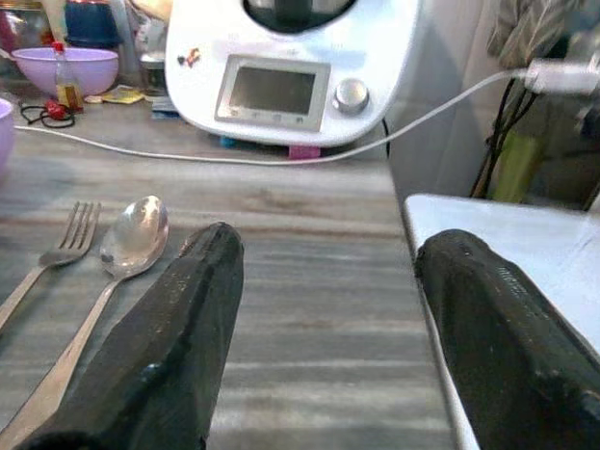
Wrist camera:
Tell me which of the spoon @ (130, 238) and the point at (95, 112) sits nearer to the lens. The spoon @ (130, 238).
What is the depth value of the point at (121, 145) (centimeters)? Approx. 43.4 cm.
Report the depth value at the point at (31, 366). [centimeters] Approx. 17.5 cm.
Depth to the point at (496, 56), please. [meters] Approx. 0.534 m.
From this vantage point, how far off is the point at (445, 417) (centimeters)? Approx. 16.6 cm.
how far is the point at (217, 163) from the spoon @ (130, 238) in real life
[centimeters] Approx. 16.4 cm.
